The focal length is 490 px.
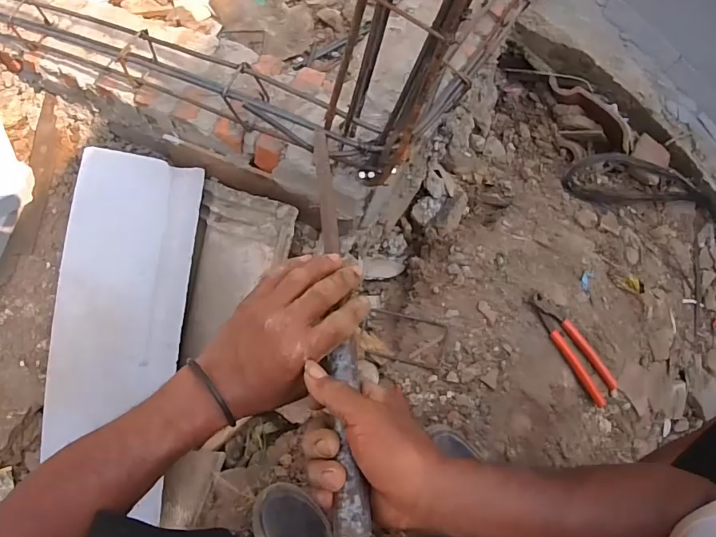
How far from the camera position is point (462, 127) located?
90.7cm

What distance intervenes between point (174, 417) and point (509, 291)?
2.001ft

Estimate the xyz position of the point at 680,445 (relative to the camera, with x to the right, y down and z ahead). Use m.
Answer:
(0.358, 0.179, 0.420)

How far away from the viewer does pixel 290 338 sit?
0.35m

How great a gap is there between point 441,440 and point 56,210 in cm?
70.9

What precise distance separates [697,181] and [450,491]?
3.251 ft

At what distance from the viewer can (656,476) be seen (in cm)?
28.7

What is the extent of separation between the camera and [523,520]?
0.938ft

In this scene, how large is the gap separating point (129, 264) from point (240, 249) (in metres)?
0.17

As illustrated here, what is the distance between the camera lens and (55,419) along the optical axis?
0.59 m

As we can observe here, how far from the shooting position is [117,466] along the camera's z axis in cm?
30.7

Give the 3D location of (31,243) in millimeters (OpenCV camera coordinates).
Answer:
(-533, -46, 679)

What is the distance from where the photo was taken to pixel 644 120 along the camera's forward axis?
88.9cm

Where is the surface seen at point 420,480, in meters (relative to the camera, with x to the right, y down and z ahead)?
(0.044, 0.134, 0.294)

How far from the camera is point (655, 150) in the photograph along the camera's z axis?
2.956ft

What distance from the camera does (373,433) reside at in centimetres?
30.2
